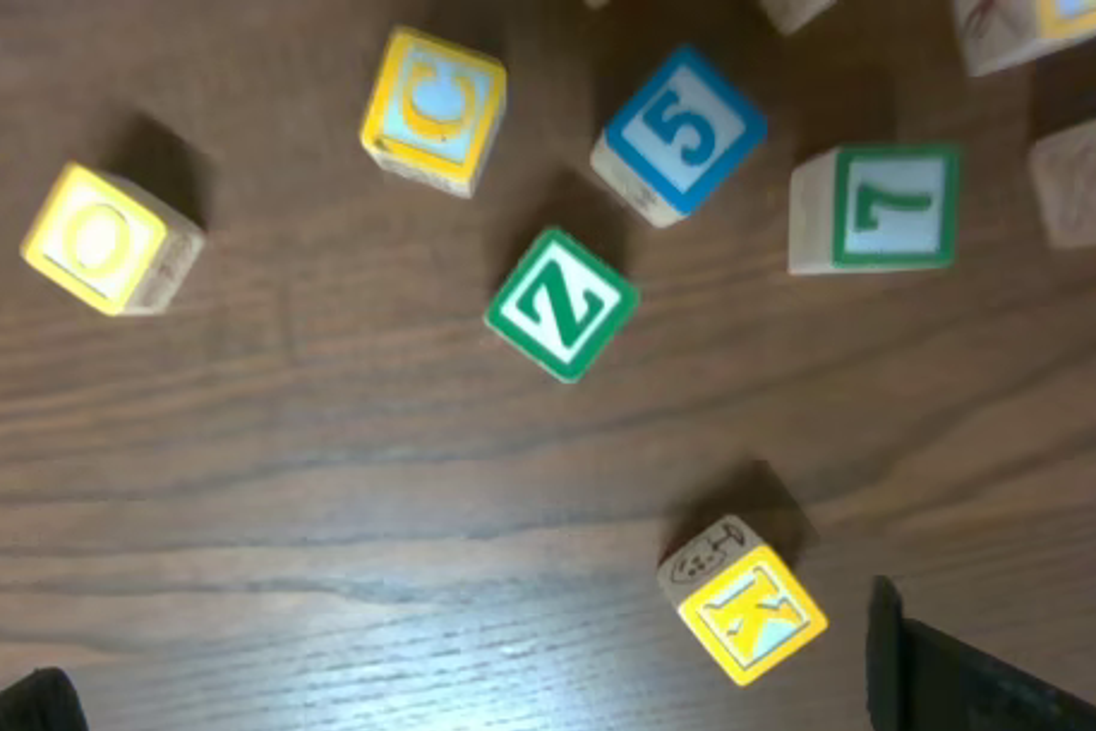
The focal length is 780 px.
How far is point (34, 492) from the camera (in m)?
0.249
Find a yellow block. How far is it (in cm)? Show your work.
Location: (751, 614)
Opposite edges: (709, 650), (796, 582)
Span in the image = √((796 − 709)² + (650 − 582)²) = 110 px
Actual span ≈ 3.0 cm
Distance = focal length × actual span ÷ span in the image = 780 × 3.0 ÷ 110 = 21.3 cm
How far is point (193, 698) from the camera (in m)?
0.258
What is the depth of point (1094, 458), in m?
0.231
